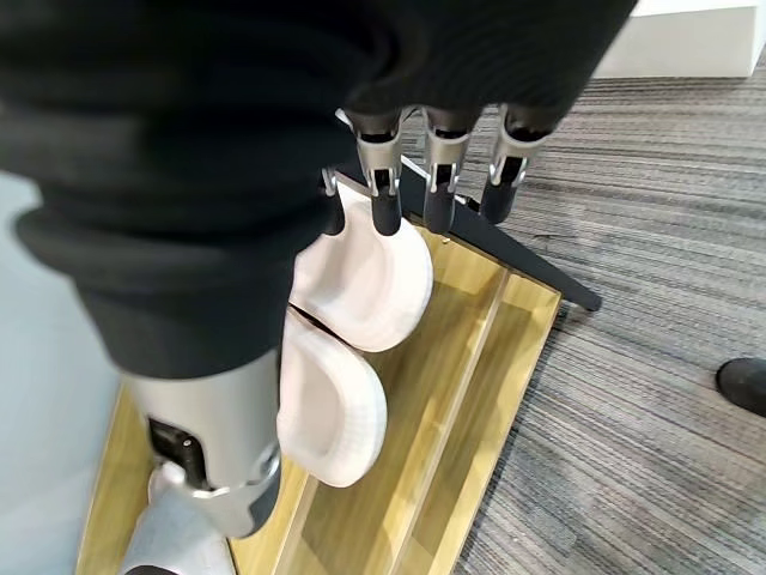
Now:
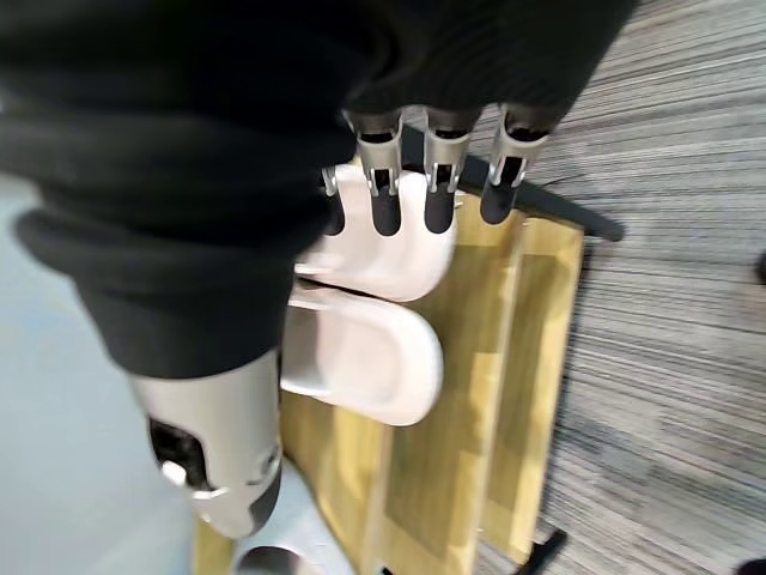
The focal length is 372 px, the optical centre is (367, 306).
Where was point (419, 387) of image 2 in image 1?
[356, 445]
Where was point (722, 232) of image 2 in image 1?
[691, 329]
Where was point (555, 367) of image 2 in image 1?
[507, 418]
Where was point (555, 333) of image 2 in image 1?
[515, 385]
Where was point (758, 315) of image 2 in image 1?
[707, 417]
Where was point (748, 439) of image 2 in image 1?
[673, 536]
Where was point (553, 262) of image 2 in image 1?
[527, 317]
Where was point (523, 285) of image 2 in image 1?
[493, 335]
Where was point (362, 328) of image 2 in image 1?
[313, 363]
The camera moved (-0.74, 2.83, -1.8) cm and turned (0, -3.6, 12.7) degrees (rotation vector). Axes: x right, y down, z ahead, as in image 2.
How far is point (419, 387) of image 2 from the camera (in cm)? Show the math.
Same point in image 1: (356, 445)
Lens distortion: small
Corrected for the turn = (356, 445) rotated by (0, 3.6, -12.7) degrees = (410, 442)
Disparity in y = 442 - 387 = 55 px
Pixels from centre = 442 - 306 = 136 px
Depth = (focal length × move down - pixels from centre × move ahead) / disparity = (372 × 2.83 - 136 × (-1.8)) / 55 = (1052.76 - (-244.8)) / 55 = 1297.56 / 55 = 23.6 cm
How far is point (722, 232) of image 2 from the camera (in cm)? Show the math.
Same point in image 1: (691, 329)
Lens distortion: small
Corrected for the turn = (691, 329) rotated by (0, 3.6, -12.7) degrees = (731, 252)
Disparity in y = 252 - 232 = 20 px
Pixels from centre = 252 - 306 = -54 px
Depth = (focal length × move down - pixels from centre × move ahead) / disparity = (372 × 2.83 - (-54) × (-1.8)) / 20 = (1052.76 - 97.2) / 20 = 955.56 / 20 = 47.8 cm
